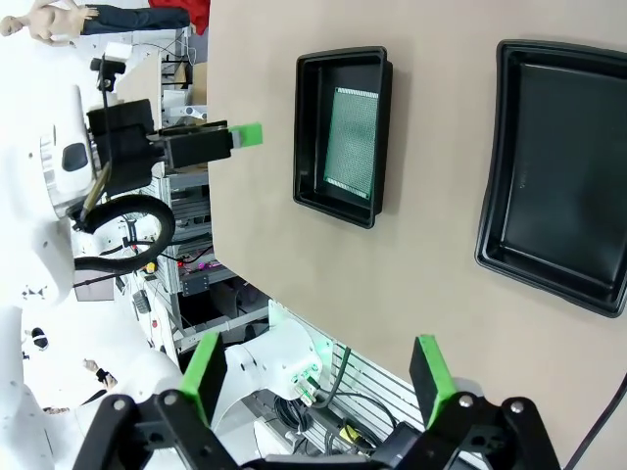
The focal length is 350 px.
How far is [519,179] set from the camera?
25.9 cm

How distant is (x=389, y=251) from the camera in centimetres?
39.0

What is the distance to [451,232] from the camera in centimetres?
32.6

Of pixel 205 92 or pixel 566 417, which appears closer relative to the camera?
pixel 566 417

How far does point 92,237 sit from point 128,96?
0.935 m

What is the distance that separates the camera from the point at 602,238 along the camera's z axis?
0.691 feet

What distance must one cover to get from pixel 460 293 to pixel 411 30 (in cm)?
27.1

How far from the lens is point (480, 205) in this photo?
0.295m

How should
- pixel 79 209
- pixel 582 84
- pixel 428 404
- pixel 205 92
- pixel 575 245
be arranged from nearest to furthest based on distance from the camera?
pixel 428 404 < pixel 582 84 < pixel 575 245 < pixel 79 209 < pixel 205 92

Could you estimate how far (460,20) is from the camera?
10.16 inches

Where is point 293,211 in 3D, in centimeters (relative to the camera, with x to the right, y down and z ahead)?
(-3.0, -4.6, 51.0)

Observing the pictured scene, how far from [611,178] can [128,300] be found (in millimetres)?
3128

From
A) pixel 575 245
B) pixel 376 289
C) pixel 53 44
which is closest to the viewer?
pixel 575 245

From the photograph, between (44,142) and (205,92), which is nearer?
(44,142)

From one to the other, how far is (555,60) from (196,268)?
2035mm

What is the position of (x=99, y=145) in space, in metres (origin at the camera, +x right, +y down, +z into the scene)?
(-0.186, -0.085, 0.256)

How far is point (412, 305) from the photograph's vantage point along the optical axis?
37.9 centimetres

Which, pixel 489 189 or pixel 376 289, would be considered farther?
pixel 376 289

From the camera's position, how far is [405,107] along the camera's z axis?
13.09 inches

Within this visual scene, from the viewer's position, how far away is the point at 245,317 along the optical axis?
7.125 ft

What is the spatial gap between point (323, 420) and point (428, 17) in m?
0.798

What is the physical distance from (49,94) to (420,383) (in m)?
3.210

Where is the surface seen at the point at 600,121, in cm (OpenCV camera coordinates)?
(21.9, -9.3, 19.2)
